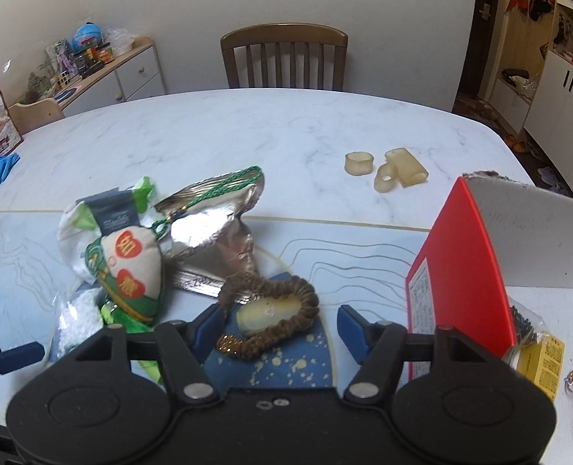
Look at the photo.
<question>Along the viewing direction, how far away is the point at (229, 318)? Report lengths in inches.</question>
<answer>roughly 7.5 in</answer>
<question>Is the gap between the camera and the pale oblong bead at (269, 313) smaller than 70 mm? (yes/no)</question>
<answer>no</answer>
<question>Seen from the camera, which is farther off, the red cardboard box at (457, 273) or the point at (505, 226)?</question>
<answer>the point at (505, 226)</answer>
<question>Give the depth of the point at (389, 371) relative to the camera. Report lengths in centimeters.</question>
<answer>roughly 6.2 cm</answer>
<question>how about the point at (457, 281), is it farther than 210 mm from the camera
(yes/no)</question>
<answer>no</answer>
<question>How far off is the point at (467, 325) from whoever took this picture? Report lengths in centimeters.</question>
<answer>roughly 10.4 cm</answer>
